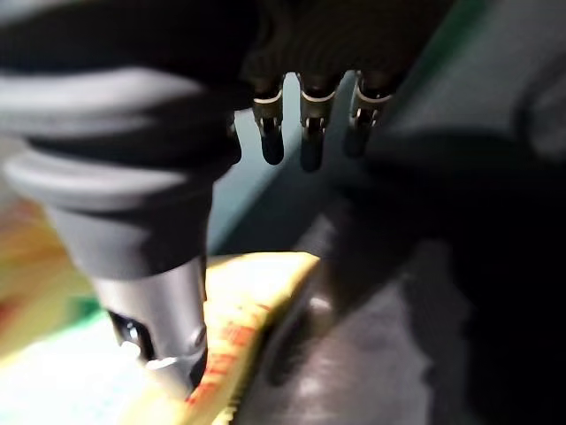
The point at (407, 341) vs the point at (323, 54), which is nearer the lens?
Answer:
the point at (323, 54)
Camera distance of the point at (52, 117)?
Answer:
4.6 centimetres
Let me check the distance from the point at (367, 124) to the point at (119, 272).
Answer:
12.9 centimetres
Along the viewing direction, how far away is the point at (119, 272)?
Answer:
7.2 centimetres
The point at (368, 80) is how far from the camera?
Answer:
11.1 centimetres
If I'm looking through this camera, how far away is the point at (367, 124)?
Answer:
14.2 centimetres
